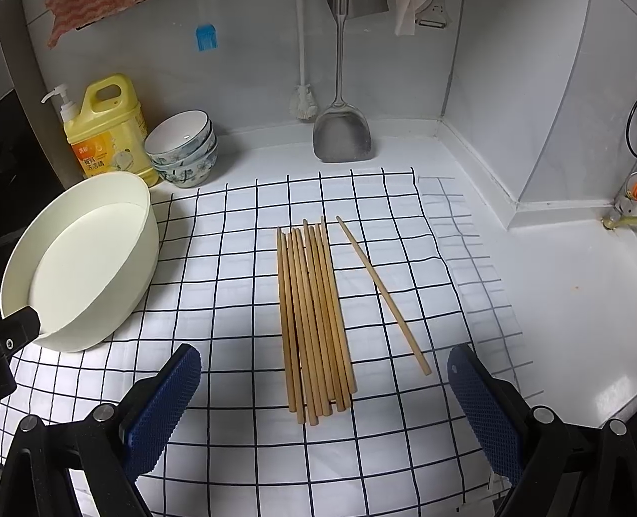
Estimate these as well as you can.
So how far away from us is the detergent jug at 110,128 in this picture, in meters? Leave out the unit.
0.371

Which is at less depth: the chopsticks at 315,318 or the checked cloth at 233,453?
checked cloth

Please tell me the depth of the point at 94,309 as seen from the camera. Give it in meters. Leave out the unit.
0.258

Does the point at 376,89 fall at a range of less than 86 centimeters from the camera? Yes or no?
Yes.

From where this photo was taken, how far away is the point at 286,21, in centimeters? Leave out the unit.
37.3

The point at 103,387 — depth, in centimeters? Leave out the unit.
26.9

